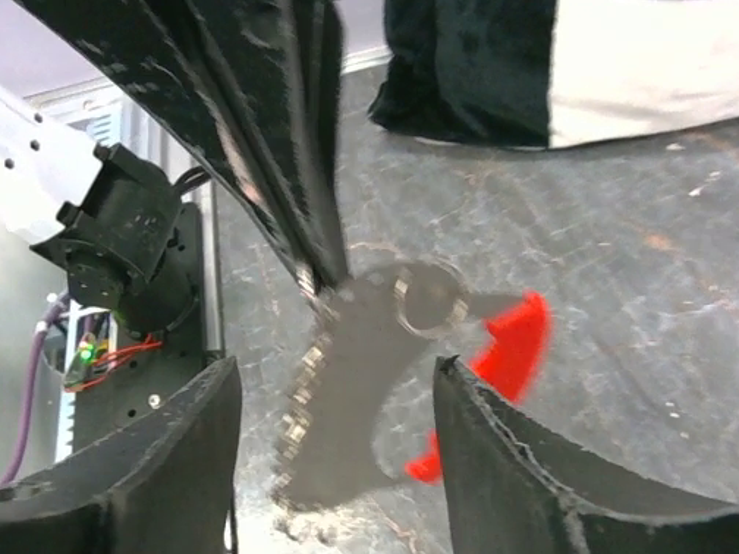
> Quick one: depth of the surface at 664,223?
483 mm
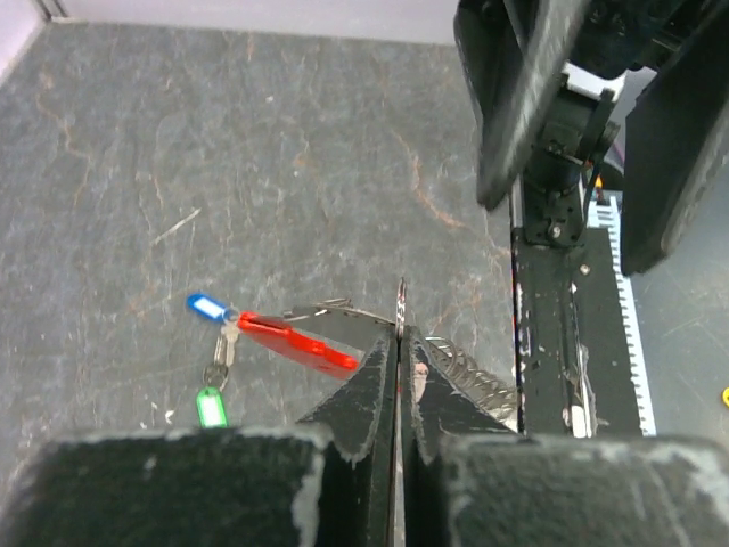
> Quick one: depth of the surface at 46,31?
786 mm
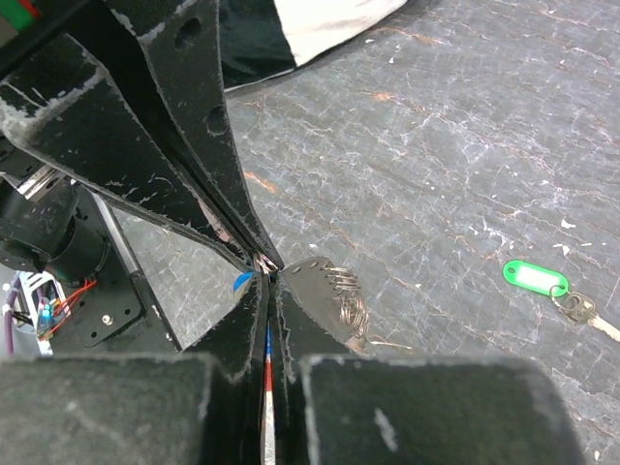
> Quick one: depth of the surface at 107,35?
84 mm
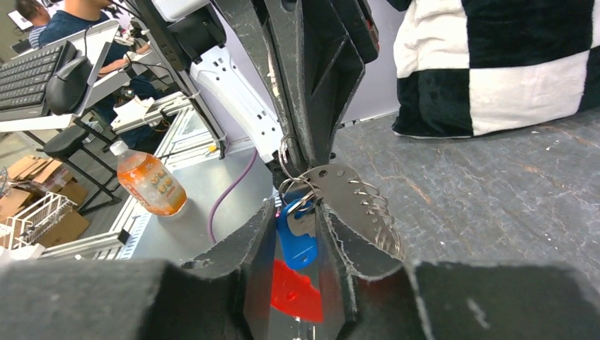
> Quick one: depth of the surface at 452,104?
563 mm
